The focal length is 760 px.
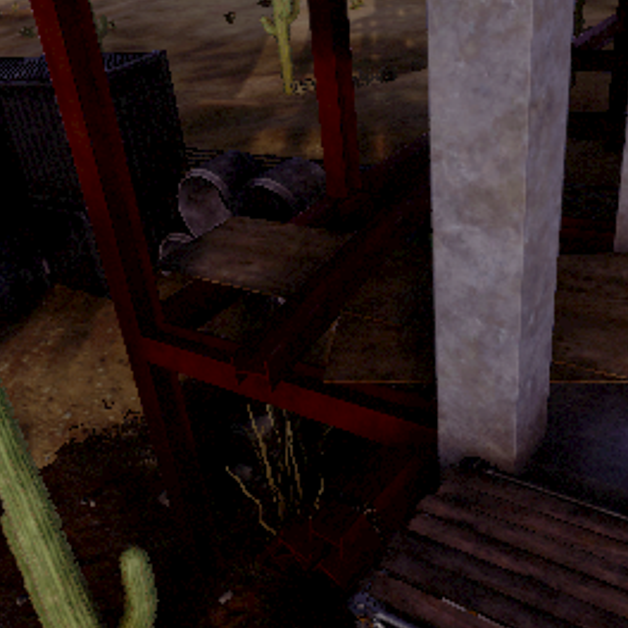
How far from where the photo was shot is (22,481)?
5487 millimetres

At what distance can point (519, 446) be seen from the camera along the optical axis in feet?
18.6

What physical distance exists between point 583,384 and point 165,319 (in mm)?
4247

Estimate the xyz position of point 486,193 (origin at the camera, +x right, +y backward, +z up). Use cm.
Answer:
(102, -481, 71)

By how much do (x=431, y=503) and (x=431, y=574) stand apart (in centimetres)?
64

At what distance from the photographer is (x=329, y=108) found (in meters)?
10.2

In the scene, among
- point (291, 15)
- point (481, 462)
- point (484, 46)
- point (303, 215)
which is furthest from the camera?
point (291, 15)

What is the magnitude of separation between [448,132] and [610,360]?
290 centimetres

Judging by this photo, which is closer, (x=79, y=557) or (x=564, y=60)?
(x=564, y=60)

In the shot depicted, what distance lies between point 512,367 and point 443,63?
79.7 inches

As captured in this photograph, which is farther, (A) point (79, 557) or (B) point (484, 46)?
(A) point (79, 557)

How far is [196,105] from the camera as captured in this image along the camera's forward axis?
3427cm

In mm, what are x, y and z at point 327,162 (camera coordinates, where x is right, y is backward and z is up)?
(134, -10658, 2042)

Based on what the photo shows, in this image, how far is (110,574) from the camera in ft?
33.8

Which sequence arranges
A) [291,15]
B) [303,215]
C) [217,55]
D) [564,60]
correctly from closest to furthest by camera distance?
[564,60] → [303,215] → [291,15] → [217,55]

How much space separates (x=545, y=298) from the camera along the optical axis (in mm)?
5399

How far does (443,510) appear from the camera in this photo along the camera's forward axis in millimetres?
5212

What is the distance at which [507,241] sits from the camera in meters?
4.87

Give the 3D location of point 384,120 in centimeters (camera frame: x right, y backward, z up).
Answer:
(220, -2603, 634)

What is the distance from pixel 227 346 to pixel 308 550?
10.4 feet

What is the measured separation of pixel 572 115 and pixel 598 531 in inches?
376

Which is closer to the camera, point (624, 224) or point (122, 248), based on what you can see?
point (122, 248)

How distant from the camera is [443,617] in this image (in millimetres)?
4444
